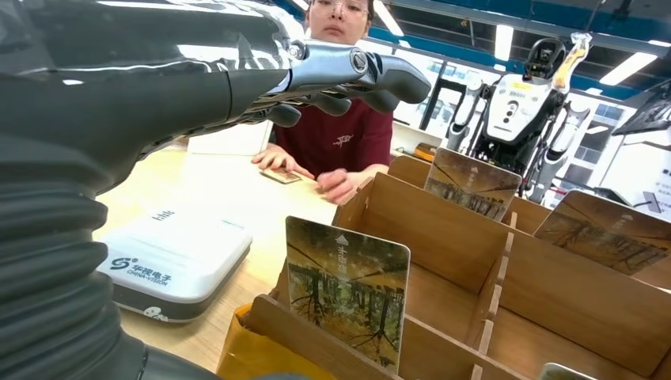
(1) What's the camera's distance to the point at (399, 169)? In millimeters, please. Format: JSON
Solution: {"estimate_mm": 262}
